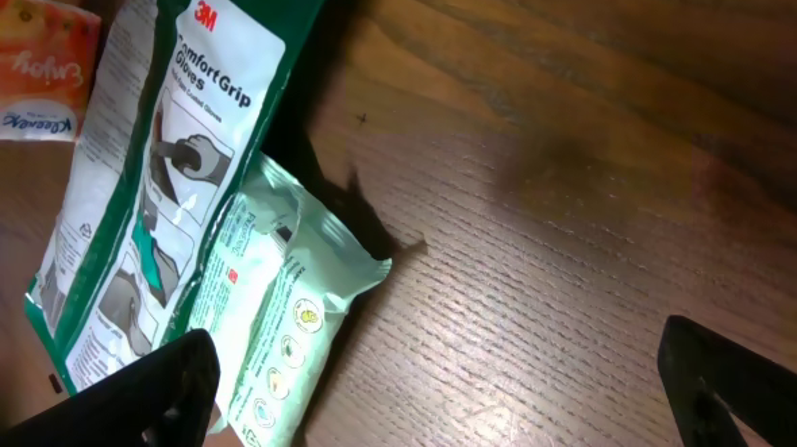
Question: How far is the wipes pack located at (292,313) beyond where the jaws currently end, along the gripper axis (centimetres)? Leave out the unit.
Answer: 5.5

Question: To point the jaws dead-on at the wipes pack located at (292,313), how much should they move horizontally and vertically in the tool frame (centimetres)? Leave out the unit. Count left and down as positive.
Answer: [4.9, 3.1]

